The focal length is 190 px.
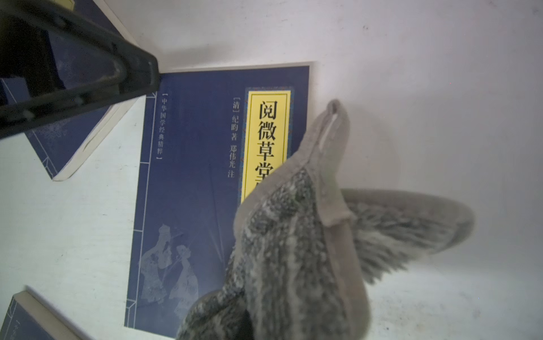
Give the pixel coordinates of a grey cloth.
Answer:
[293,250]

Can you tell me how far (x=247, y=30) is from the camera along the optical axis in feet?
0.473

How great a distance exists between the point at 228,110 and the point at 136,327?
0.175 m

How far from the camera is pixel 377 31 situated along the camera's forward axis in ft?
0.417

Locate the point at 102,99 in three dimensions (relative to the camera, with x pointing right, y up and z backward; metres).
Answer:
(-0.087, 0.034, -0.099)

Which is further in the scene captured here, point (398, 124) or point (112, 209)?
point (112, 209)

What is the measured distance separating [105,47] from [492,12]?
0.221 metres

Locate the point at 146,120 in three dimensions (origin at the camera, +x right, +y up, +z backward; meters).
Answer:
(-0.102, 0.037, -0.156)

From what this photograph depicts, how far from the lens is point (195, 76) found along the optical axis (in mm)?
148

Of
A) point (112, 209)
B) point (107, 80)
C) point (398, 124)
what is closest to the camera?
point (107, 80)

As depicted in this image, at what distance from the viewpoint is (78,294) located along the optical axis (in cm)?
16.7

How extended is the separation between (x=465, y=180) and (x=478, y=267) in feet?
0.156

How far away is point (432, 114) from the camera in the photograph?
119mm

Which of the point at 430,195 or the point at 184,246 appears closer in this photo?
the point at 430,195

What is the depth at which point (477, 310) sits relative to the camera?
11.0cm

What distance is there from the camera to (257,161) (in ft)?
0.439

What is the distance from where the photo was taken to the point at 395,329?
0.118 metres

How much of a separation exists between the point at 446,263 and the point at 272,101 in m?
0.144
